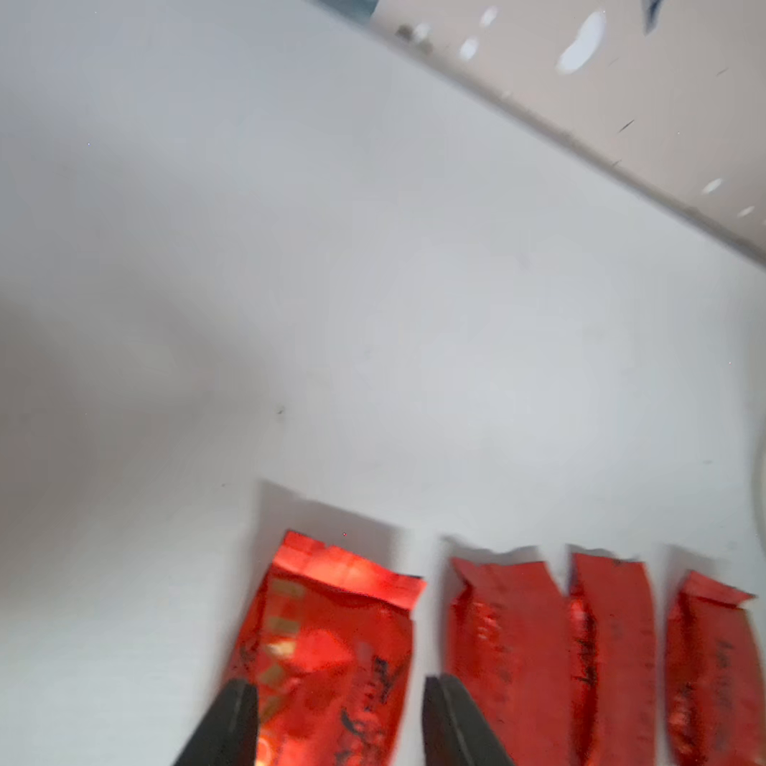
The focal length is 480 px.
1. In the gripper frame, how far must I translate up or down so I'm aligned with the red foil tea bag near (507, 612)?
down: 53 mm
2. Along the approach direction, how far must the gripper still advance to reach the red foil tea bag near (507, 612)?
69 mm
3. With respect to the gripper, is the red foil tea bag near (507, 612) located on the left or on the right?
right
